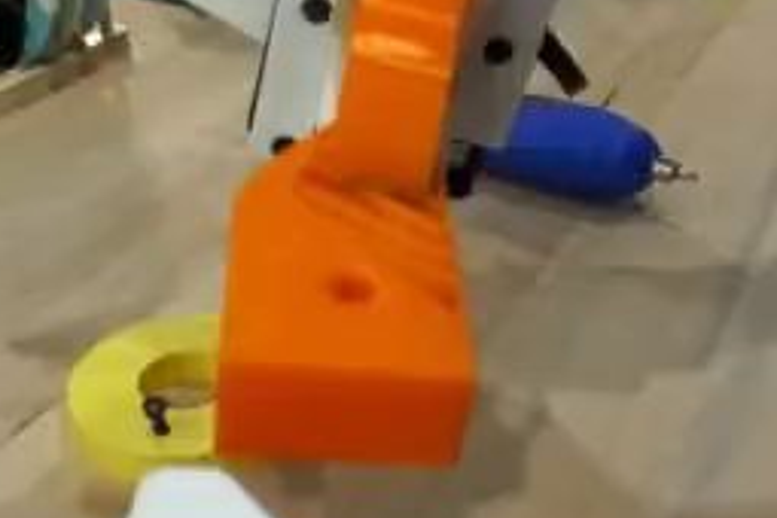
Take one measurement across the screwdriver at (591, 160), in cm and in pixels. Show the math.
True size ~ 5.0 cm
Edge pixels: (582, 203), (603, 107)
Size in pixels = sqrt((603 - 582)**2 + (203 - 107)**2) = 98 px
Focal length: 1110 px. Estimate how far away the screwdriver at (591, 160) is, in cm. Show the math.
Depth = focal length * true size / size in pixels = 1110 * 5.0 / 98 = 56.6 cm
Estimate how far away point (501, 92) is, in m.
0.289
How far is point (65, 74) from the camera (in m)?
0.684
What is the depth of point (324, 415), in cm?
16.9
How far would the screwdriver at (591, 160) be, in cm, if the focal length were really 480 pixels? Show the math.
Depth = focal length * true size / size in pixels = 480 * 5.0 / 98 = 24.5 cm
